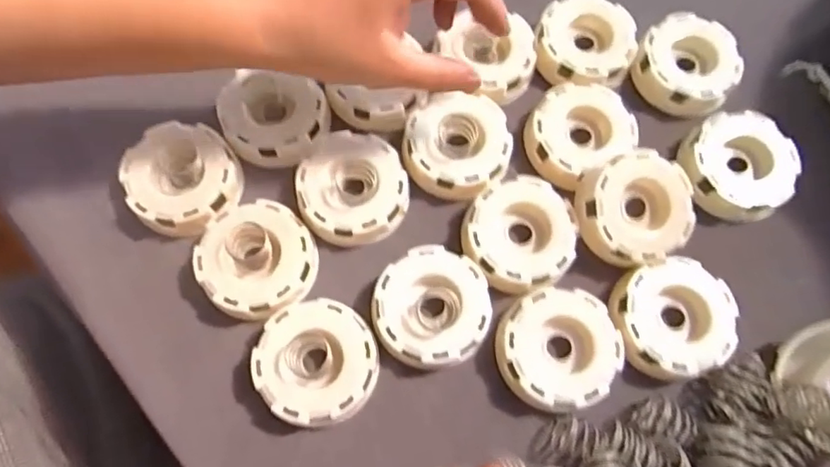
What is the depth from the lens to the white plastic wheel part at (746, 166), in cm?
35.9
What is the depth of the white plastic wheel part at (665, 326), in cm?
32.6
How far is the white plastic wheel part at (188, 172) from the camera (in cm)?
33.9
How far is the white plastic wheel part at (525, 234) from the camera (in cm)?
33.5
